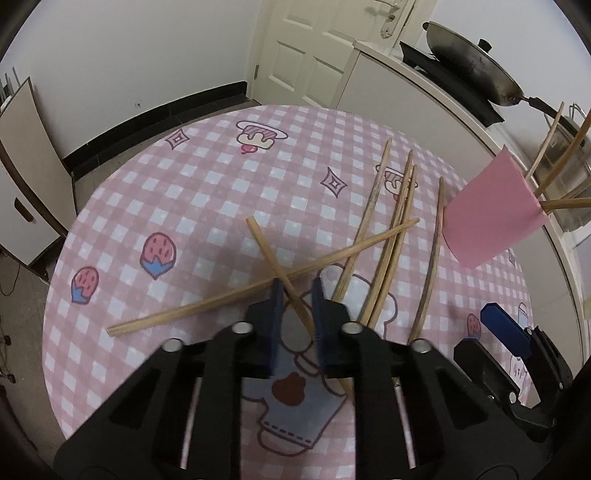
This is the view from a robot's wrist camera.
Measure how much further back the door @ (x=314, y=48) is relative to pixel (x=455, y=222). Use millimetres. 720 millimeters.
Range to the pink checked tablecloth @ (x=192, y=192)? Use millimetres. 160 millimeters.
How far off is the cup @ (x=491, y=218) from the door @ (x=314, y=48)? Use millimetres. 1191 millimeters.
How far away does the cup @ (x=491, y=218) sit from the point where this was shot? Use millimetres. 147 millimeters.
At what distance from the camera does the longer chopstick @ (x=205, y=304) appear? Use millimetres. 120 millimeters.
distance from camera to pixel (x=433, y=127)? Use millimetres. 367 millimeters.
